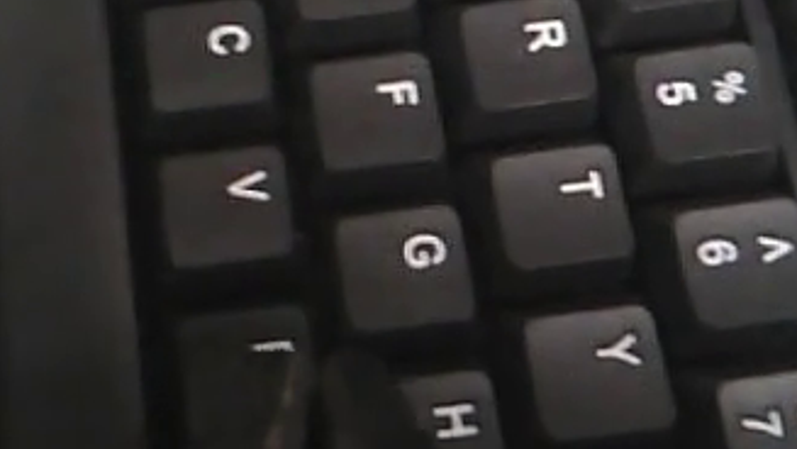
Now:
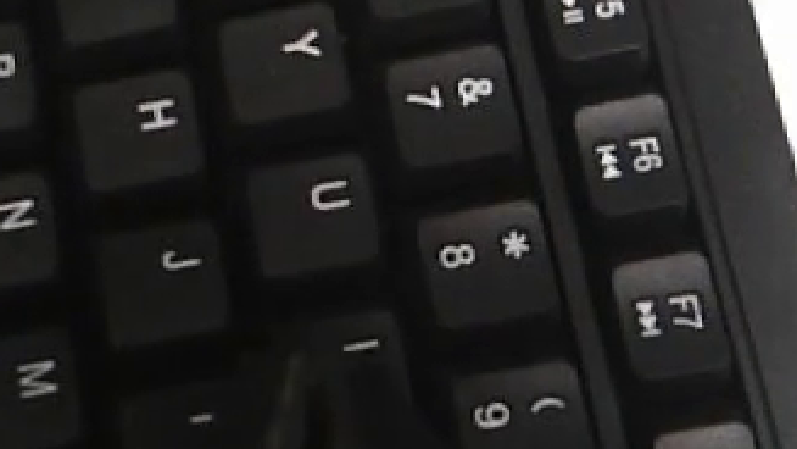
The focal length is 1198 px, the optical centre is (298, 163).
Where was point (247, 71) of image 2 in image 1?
[557, 379]
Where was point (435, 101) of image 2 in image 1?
[773, 428]
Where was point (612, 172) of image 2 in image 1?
out of view
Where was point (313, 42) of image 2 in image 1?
[630, 350]
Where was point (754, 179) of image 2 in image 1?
out of view
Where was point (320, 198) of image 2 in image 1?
out of view
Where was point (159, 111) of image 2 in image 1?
[458, 418]
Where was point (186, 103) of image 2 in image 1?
[488, 412]
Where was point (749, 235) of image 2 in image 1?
out of view
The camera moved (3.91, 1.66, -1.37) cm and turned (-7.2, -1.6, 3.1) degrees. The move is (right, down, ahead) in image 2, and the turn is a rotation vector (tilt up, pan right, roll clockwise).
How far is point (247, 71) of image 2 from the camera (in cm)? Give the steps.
Same point in image 1: (557, 379)
Lens distortion: small
With the camera's turn undone = (557, 379) rotated by (7.2, 1.6, -3.1) degrees = (596, 212)
Disparity in x = 596 - 247 = 349 px
Pixels from centre = 596 - 298 = 298 px
Depth = (focal length * move right - pixels from centre * move ahead) / disparity = (1198 * 3.91 - 298 * (-1.37)) / 349 = (4684.18 - (-408.26)) / 349 = 5092.44 / 349 = 14.6 cm
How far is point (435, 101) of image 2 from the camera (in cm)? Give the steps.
Same point in image 1: (773, 428)
Lens distortion: small
With the camera's turn undone = (773, 428) rotated by (7.2, 1.6, -3.1) degrees = (813, 249)
Disparity in x = 813 - 435 = 378 px
Pixels from centre = 813 - 298 = 515 px
Depth = (focal length * move right - pixels from centre * move ahead) / disparity = (1198 * 3.91 - 515 * (-1.37)) / 378 = (4684.18 - (-705.55)) / 378 = 5389.73 / 378 = 14.3 cm
